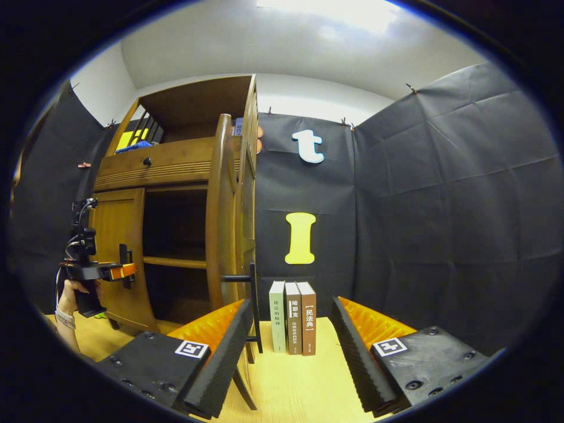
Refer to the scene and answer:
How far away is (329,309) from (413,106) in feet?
4.652

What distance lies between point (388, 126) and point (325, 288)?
3.779 ft

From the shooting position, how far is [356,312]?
108 mm

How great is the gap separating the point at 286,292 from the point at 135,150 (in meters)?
0.715

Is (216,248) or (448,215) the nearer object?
(216,248)

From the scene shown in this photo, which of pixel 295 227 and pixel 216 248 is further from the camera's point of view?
pixel 295 227

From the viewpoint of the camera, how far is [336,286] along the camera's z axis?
1.024m

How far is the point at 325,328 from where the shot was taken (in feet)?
2.099

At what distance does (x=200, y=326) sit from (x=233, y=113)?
1020 millimetres

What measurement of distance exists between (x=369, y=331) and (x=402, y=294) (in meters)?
0.878

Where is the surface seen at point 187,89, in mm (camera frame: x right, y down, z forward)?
(-433, -623, 595)

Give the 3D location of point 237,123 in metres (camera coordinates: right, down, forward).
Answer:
(-0.203, -0.450, 0.751)

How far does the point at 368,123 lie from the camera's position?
1044mm

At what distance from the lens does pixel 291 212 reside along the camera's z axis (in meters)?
1.058

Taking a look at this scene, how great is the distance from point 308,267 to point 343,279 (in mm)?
247

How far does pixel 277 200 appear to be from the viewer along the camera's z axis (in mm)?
1056

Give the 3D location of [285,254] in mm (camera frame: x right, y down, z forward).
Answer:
(20, 272, 1019)

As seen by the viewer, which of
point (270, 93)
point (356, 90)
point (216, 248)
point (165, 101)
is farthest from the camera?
point (356, 90)

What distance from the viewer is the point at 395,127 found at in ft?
2.645

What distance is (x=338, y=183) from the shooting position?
113.2 centimetres

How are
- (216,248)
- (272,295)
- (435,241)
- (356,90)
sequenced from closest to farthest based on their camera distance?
(216,248), (272,295), (435,241), (356,90)

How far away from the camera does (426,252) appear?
0.608 metres

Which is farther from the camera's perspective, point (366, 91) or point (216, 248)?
point (366, 91)
